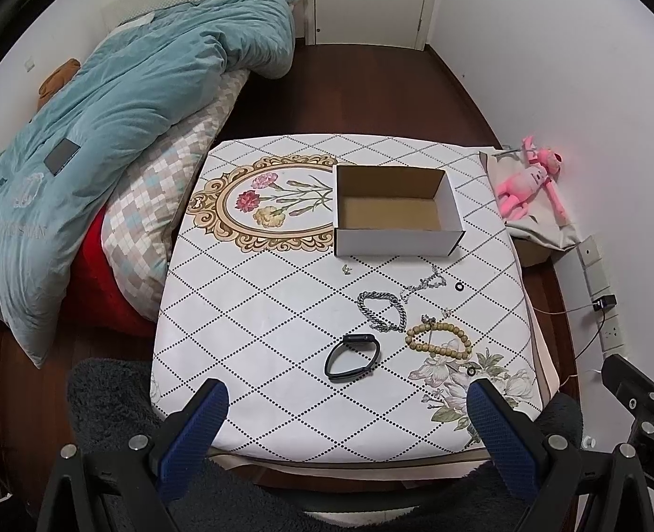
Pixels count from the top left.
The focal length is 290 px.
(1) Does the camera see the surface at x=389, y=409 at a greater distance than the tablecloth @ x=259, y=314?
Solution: No
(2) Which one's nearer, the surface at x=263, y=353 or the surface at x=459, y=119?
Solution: surface at x=263, y=353
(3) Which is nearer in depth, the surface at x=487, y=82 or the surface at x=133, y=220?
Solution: surface at x=133, y=220
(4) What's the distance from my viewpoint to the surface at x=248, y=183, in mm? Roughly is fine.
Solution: 494
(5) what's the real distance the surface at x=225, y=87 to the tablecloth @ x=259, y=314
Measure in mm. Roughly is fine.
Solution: 699
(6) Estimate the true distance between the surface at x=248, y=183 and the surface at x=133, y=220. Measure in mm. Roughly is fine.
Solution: 221
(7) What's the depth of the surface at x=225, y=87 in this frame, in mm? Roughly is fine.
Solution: 695
